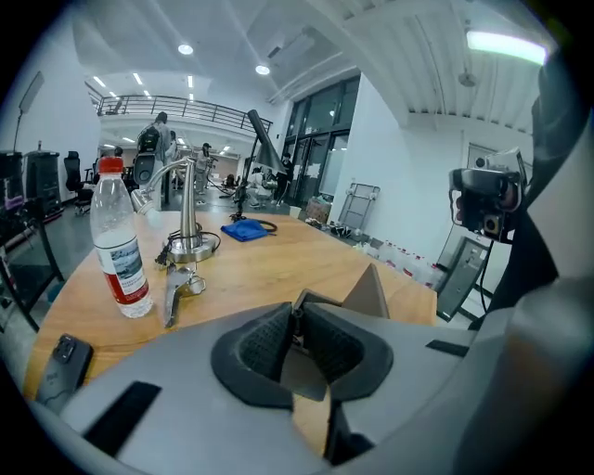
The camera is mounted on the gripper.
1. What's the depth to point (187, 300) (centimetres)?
19.8 centimetres
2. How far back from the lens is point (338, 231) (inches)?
104.7 inches
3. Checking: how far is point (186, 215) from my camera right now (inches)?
11.8 inches
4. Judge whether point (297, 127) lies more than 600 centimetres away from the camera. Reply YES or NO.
NO
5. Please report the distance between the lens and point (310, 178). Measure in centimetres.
402.0 centimetres
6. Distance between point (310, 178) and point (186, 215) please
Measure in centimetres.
414.4 centimetres
